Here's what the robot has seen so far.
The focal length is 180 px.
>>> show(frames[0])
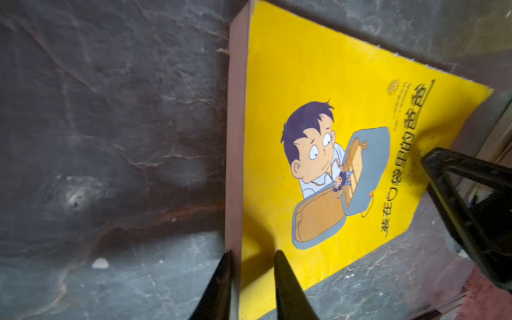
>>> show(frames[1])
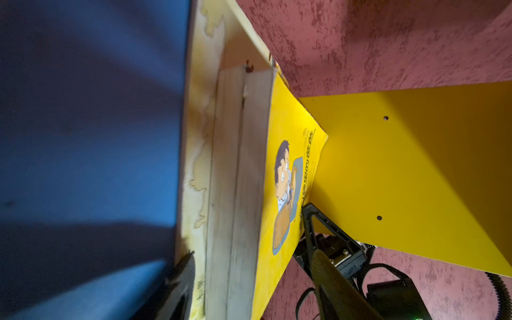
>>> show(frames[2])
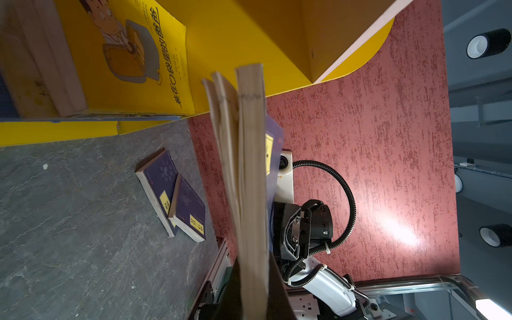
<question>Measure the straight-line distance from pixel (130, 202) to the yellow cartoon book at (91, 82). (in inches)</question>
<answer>~11.5 in</answer>
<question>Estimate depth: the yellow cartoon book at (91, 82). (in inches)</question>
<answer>~6.0 in</answer>
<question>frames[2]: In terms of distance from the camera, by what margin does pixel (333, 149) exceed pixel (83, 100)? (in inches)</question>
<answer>~22.1 in</answer>
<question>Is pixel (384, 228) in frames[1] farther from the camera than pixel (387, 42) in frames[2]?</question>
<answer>No</answer>
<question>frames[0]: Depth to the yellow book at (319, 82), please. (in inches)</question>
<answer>~3.7 in</answer>
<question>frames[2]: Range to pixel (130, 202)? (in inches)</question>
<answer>~14.8 in</answer>
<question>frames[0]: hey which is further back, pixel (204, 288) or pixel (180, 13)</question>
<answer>Pixel (204, 288)</answer>
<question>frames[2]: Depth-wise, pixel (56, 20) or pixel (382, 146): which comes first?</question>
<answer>Pixel (56, 20)</answer>
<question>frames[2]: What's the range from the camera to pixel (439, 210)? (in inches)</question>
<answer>~27.2 in</answer>
